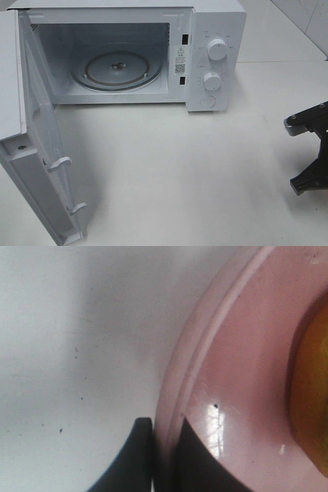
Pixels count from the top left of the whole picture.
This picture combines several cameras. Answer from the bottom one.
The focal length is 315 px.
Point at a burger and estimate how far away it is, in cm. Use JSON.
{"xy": [327, 400], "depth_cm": 13.1}
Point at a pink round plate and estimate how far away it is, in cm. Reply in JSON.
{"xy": [248, 376], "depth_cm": 13.5}
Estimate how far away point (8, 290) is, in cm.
11.8
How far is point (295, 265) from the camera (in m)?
0.129
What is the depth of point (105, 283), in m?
0.132
